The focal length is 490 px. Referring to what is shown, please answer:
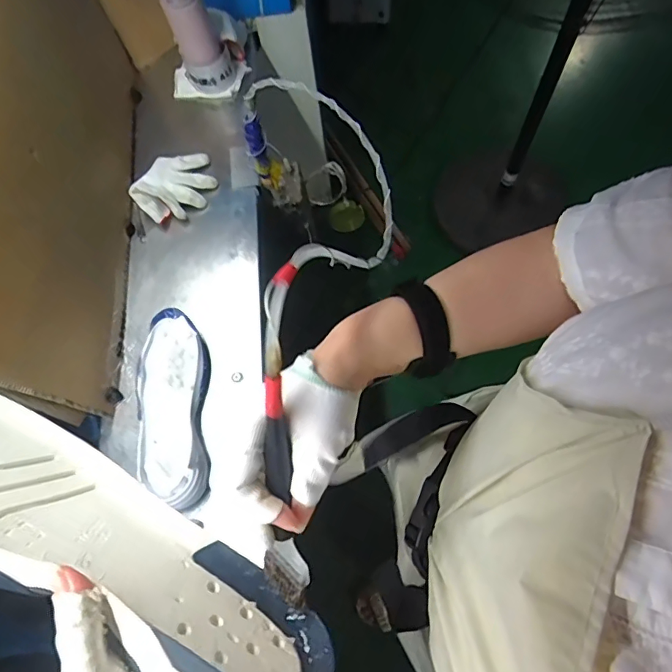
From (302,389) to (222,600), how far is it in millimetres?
155

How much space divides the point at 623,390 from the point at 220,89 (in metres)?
0.936

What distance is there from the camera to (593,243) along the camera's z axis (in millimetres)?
291

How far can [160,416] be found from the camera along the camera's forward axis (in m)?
0.678

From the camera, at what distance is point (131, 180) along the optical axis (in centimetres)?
86.5

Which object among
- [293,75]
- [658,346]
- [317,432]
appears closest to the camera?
[658,346]

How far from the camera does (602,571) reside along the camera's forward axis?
0.695 feet

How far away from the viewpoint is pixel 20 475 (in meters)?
0.328

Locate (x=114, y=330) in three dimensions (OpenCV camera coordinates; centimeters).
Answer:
(-33.5, -0.8, 73.8)

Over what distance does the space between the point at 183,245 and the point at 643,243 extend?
0.702 m

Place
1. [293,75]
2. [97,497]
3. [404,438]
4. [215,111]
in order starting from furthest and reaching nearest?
[293,75] → [215,111] → [404,438] → [97,497]

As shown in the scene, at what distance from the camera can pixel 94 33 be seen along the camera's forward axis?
2.692 ft

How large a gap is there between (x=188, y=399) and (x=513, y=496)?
51.7 centimetres

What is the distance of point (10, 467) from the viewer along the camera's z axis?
32.8cm

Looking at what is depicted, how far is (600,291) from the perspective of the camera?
29.7 centimetres

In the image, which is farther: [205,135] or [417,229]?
[417,229]

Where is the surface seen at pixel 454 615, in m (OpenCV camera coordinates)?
(0.069, 0.162, 0.280)

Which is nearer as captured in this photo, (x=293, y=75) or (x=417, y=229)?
(x=293, y=75)

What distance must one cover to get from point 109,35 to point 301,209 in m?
0.447

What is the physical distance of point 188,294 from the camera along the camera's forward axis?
77.7cm

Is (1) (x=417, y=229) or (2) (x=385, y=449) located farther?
(1) (x=417, y=229)

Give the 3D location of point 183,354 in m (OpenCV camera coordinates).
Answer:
(-0.225, 0.028, 0.716)

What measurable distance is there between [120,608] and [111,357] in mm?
511
